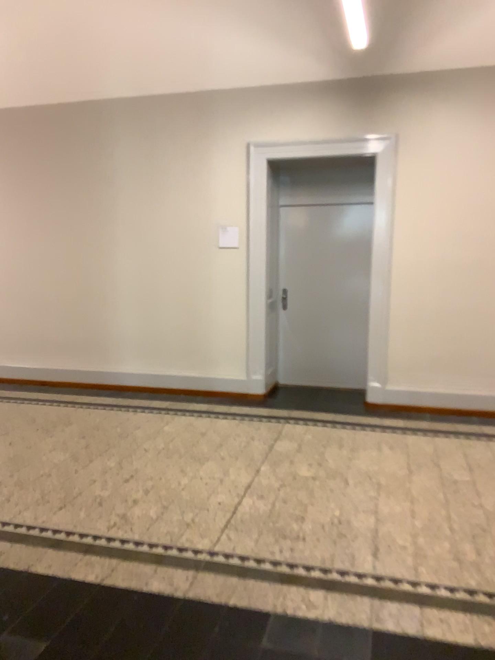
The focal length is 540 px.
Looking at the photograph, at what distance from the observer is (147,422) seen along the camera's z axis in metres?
4.80

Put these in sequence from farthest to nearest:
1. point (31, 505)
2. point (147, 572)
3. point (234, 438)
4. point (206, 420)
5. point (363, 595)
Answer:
point (206, 420), point (234, 438), point (31, 505), point (147, 572), point (363, 595)

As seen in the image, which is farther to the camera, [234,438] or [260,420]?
[260,420]

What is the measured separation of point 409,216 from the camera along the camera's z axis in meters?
4.89

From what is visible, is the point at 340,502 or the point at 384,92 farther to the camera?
the point at 384,92

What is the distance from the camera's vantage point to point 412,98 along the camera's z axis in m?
4.84

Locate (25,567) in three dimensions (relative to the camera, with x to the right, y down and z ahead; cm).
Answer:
(-106, 118, 262)

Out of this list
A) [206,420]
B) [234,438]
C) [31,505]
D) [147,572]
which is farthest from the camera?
[206,420]

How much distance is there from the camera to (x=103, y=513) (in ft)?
10.3

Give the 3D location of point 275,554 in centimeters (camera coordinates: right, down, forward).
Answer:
(15, 117, 274)

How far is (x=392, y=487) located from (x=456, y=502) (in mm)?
398

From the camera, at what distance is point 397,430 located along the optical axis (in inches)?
181

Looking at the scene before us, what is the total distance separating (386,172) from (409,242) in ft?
2.16

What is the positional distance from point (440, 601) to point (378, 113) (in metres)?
4.05

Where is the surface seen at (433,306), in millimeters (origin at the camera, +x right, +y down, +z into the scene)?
(1690, -144, 4926)

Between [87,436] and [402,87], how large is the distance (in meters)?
4.09

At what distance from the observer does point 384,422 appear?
4809 mm

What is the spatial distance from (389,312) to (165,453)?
2382 mm

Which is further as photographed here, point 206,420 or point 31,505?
point 206,420

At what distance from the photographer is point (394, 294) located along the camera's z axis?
4.98 m

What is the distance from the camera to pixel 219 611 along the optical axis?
231 cm

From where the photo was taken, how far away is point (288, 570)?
2.61 meters

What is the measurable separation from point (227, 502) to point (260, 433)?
130 cm
